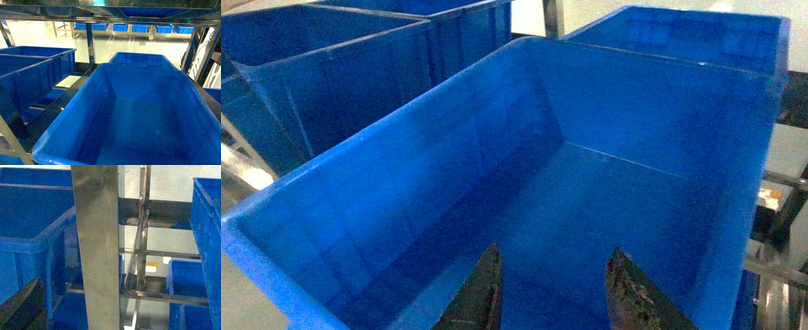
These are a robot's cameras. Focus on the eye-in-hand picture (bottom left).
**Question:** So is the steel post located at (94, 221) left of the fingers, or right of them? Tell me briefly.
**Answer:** Left, that's it.

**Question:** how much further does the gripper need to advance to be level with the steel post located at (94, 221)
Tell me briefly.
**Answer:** I'd say 11.9 cm.

